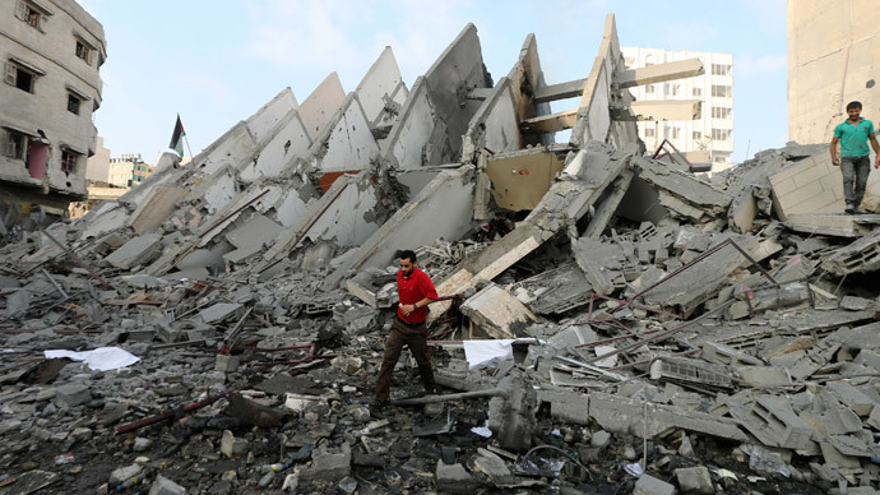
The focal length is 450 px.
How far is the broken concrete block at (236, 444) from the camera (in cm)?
283.8
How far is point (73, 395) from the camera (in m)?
3.482
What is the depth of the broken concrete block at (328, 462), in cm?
259.0
